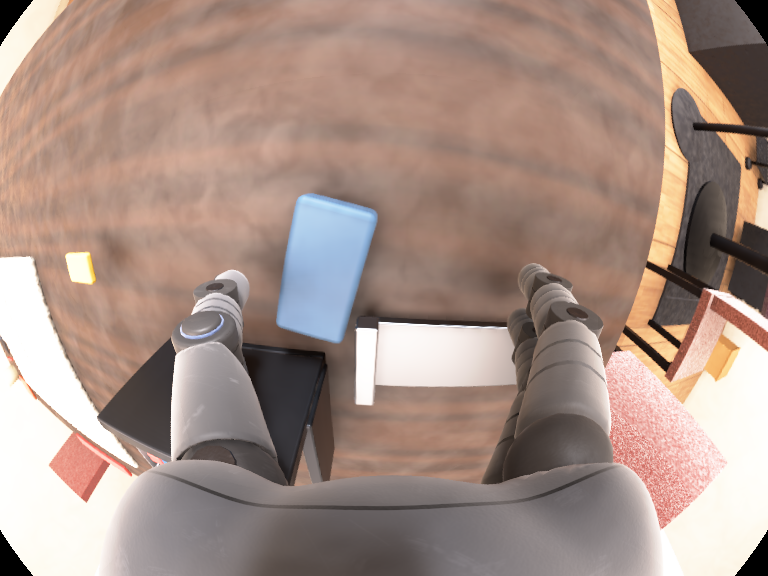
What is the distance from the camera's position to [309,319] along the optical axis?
0.170 metres

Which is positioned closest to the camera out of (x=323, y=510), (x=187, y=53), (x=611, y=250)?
(x=323, y=510)

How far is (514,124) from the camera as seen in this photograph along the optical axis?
0.142 meters

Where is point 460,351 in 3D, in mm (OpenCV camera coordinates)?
(58, 48, 197)

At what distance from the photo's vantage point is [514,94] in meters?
0.133

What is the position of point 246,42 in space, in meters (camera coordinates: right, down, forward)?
(-0.094, -0.168, 0.116)

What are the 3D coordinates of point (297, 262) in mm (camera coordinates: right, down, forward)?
(-51, -15, 155)

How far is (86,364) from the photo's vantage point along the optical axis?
240 mm

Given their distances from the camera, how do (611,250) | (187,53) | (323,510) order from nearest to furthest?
1. (323,510)
2. (187,53)
3. (611,250)

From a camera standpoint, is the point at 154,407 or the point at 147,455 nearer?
the point at 154,407

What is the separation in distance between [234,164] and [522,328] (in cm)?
20.5

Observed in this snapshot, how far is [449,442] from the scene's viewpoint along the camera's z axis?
0.258 metres

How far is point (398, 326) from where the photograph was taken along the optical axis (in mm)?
188

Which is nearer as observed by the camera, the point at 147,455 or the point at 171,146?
the point at 171,146

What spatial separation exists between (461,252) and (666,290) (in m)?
1.827

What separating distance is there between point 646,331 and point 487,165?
1900mm

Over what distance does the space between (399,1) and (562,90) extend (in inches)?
5.00

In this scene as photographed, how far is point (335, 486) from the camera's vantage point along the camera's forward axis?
0.101 feet

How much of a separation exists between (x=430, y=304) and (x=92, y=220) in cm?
34.2

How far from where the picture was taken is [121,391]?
0.123m

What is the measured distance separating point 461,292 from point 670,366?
1.316 metres

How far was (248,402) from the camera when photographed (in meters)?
0.064

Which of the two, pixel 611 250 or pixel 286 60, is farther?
pixel 611 250
